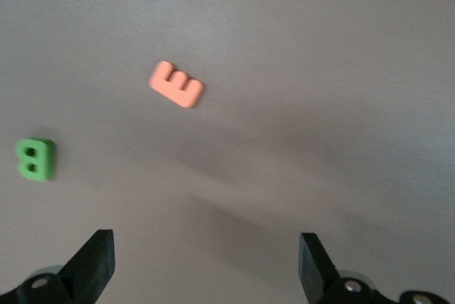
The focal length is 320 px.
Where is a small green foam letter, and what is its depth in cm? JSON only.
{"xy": [35, 152], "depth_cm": 23.8}
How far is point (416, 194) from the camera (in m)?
0.207
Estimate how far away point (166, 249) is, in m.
0.238
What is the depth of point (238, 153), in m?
0.218
